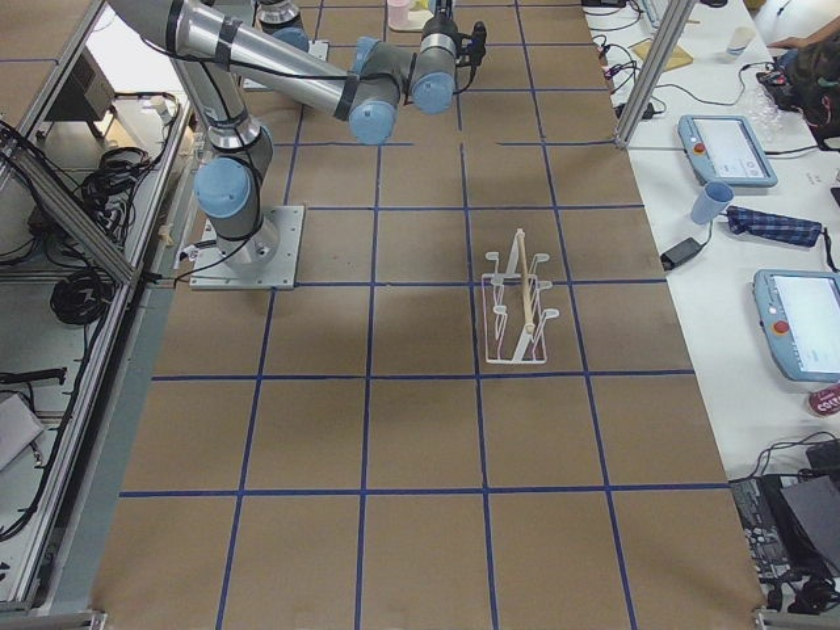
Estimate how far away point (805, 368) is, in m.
1.113
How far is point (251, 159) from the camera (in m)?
1.090
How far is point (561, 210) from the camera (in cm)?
128.7
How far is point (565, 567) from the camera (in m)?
0.874
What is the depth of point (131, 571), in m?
0.878
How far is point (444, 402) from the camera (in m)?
1.033
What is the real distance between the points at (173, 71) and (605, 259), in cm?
128.7
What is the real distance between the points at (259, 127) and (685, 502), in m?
1.178
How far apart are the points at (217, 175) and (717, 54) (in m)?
1.785
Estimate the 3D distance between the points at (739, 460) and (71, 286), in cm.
230.3
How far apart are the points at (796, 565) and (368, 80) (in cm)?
115.1
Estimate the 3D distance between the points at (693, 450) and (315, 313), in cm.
86.1
